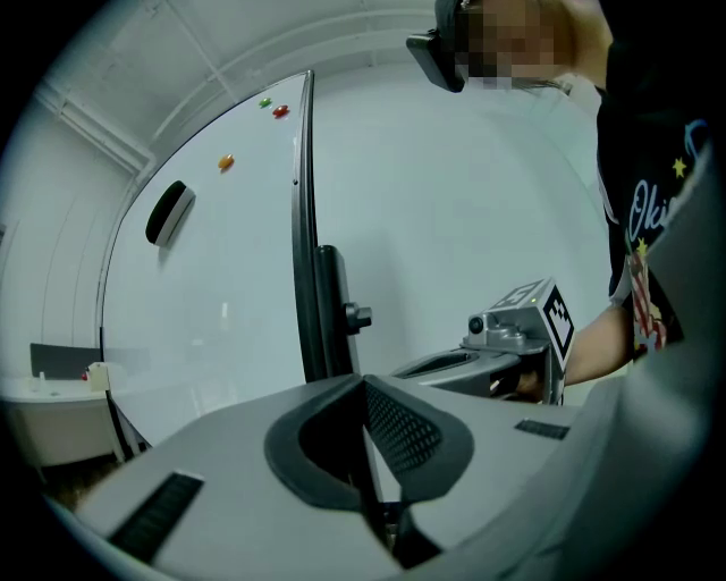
Q1. What's farther from the viewpoint: pixel (414, 226) or the whiteboard at pixel (204, 284)?
A1. That's the whiteboard at pixel (204, 284).

Q2. What distance is pixel (499, 176) from the camera at?
A2. Maybe 0.554 m.

Q3. Is pixel (457, 249) further away from the camera than pixel (225, 308)?
A3. No.

